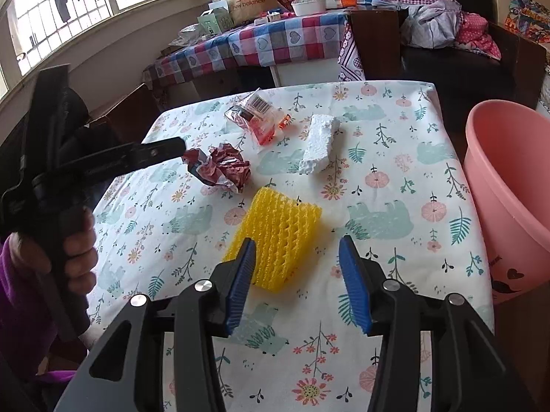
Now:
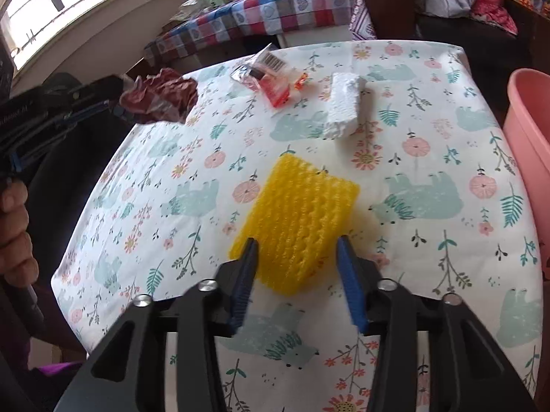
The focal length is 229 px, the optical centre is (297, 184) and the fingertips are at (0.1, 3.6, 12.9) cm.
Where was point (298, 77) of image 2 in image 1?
[282, 118]
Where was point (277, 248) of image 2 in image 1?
[260, 258]
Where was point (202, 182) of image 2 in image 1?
[198, 206]
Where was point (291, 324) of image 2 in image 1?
[267, 319]
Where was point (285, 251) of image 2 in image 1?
[263, 261]
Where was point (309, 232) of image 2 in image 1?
[284, 246]
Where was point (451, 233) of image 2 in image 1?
[400, 250]
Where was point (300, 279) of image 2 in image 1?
[274, 283]
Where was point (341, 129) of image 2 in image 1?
[312, 167]
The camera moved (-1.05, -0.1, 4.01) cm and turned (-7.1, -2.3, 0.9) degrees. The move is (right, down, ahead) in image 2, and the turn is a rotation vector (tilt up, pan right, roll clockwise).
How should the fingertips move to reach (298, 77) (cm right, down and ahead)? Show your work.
Same point in image 1: (282, 118)
Lens distortion: small
Corrected for the turn = (282, 118) rotated by (7.1, 2.3, -0.9) degrees = (289, 86)
Disparity in x = 289 − 298 = -9 px, too small to triangulate
Estimated depth ≈ 23.0 cm
Right of the camera ≈ 0.1 cm
Down from the camera ≈ -11.6 cm
From the fingertips = (right, down, depth) − fingertips = (0.1, -11.6, 23.0) − (0.1, 3.6, 12.9) = (0.0, -15.2, 10.1) cm
Between the fingers? no
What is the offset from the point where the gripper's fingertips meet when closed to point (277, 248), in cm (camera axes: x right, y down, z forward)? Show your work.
Same point in image 1: (260, 258)
Lens distortion: too large to triangulate
Estimated depth ≈ 12.3 cm
Right of the camera ≈ -1.1 cm
Down from the camera ≈ 3.6 cm
From the fingertips = (right, down, depth) − fingertips = (-1.1, 3.6, 12.3) − (0.1, 3.6, 12.9) = (-1.2, 0.0, -0.6) cm
Between the fingers? yes
